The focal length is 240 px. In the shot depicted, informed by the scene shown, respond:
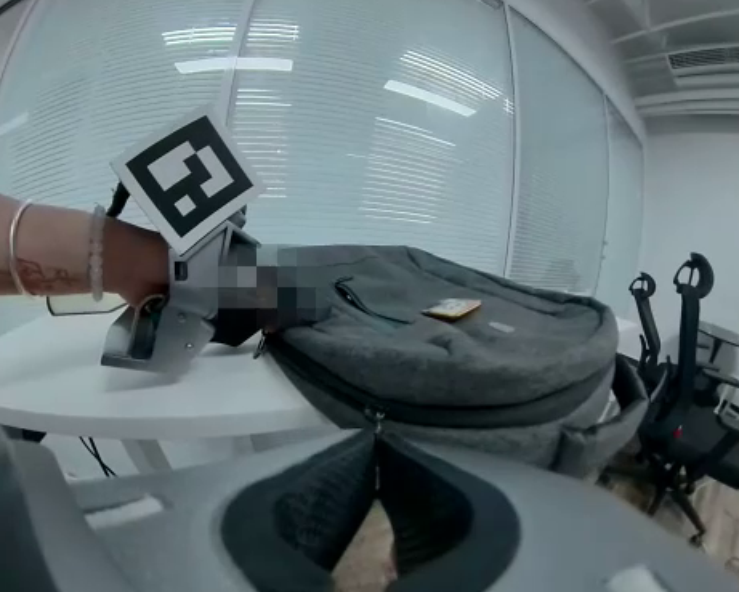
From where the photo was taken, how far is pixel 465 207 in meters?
0.876

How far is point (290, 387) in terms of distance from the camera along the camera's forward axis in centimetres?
15.4

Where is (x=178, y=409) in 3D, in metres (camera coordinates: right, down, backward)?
(-0.122, 0.070, -0.121)

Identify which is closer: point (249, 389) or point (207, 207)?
point (207, 207)

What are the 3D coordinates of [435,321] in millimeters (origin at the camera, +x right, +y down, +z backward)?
(63, 24, -224)

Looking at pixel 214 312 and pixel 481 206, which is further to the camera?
pixel 481 206

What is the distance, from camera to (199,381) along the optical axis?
0.507 feet

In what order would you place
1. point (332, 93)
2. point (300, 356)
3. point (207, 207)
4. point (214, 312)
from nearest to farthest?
1. point (207, 207)
2. point (214, 312)
3. point (300, 356)
4. point (332, 93)

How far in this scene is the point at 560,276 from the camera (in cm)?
118.4

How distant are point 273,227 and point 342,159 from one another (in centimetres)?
29.3

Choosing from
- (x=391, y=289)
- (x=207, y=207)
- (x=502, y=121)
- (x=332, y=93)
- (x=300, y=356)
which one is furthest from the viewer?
(x=502, y=121)

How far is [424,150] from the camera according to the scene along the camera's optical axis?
773 mm

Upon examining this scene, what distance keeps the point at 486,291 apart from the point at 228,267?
323mm

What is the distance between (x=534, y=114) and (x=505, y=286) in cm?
121.5

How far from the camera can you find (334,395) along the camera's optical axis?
0.130m

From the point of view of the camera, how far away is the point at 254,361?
187 mm

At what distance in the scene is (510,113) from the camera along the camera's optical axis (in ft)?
2.812

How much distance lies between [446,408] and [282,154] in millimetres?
766

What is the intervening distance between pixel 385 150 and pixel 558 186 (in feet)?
3.343

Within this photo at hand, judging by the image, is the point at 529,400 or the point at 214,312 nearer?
the point at 529,400

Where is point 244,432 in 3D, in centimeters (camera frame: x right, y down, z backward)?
(-7.7, 8.2, -12.5)

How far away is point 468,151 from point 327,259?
0.810 meters

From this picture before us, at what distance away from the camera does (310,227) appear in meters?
0.710
